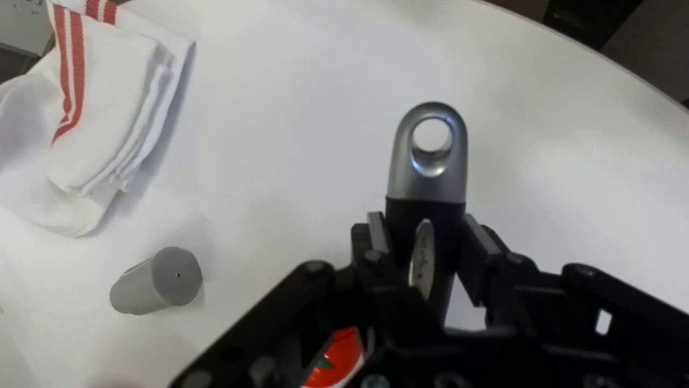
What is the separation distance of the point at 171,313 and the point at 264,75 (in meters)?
0.221

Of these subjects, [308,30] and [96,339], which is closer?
[308,30]

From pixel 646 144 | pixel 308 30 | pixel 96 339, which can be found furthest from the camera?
pixel 96 339

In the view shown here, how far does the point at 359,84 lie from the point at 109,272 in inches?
11.62

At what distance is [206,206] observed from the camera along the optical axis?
1.087 feet

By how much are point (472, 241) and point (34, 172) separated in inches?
15.21

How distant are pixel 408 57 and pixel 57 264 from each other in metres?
0.396

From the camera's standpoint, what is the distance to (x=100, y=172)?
32.0 cm

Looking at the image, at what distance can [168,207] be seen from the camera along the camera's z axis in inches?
13.64

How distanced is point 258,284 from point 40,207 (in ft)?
0.715

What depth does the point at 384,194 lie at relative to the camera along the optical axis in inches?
10.87

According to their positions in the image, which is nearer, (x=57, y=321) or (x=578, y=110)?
(x=578, y=110)

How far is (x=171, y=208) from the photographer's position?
345 mm

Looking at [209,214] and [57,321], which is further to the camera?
[57,321]

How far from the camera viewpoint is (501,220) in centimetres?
24.9

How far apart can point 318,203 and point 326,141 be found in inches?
1.82

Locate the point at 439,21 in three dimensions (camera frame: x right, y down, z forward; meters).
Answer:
(0.063, -0.114, 0.260)

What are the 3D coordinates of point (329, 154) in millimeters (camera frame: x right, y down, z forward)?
(-11, -29, 290)

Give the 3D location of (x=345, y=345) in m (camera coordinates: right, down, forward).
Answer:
(0.001, 0.096, 0.251)

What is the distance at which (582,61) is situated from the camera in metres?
0.232

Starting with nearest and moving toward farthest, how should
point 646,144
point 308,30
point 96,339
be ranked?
point 646,144, point 308,30, point 96,339

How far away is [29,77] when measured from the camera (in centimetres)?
36.6

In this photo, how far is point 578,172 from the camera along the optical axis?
0.234 m
